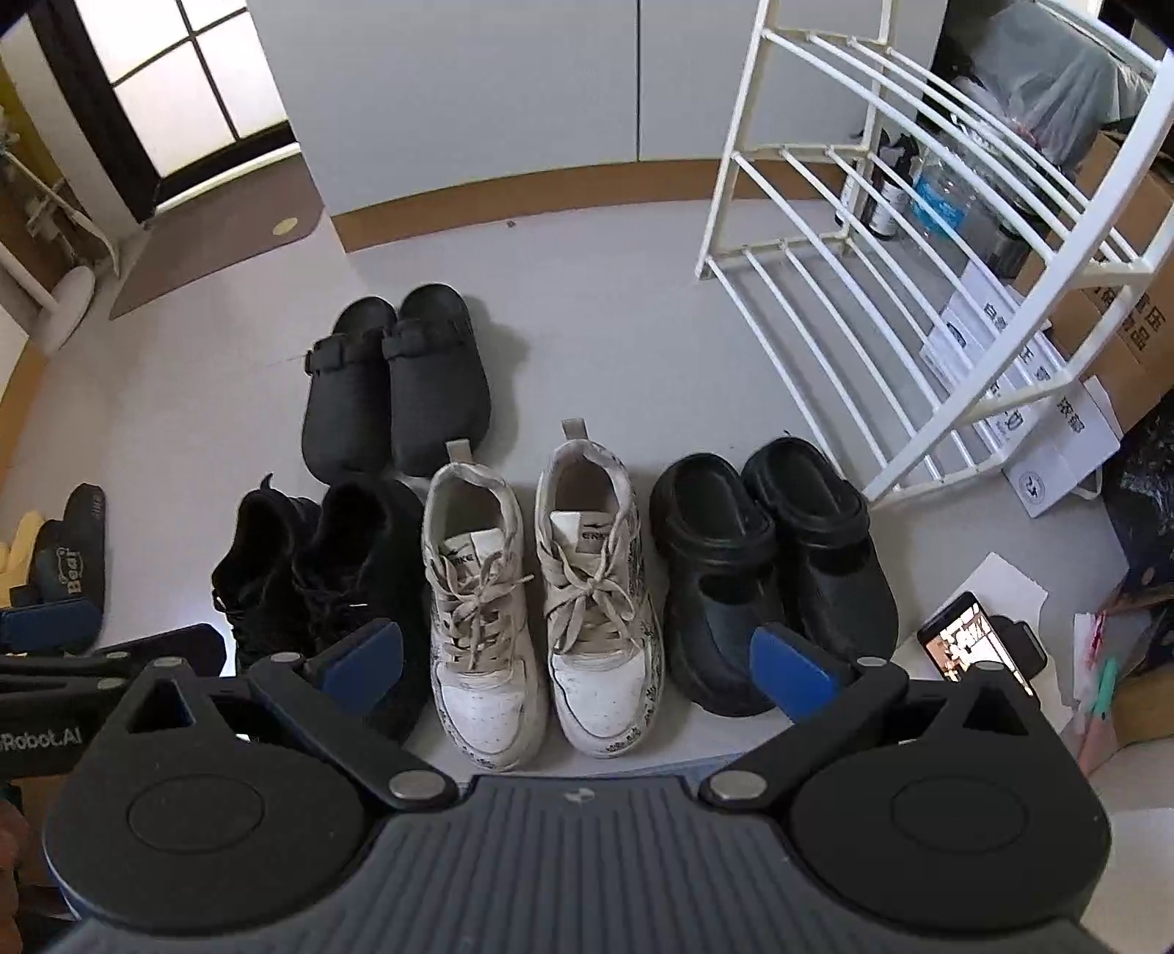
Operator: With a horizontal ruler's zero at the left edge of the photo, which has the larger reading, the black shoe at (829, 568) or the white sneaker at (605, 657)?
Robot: the black shoe
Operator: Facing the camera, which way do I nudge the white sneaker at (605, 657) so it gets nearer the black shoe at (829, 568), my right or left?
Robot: left
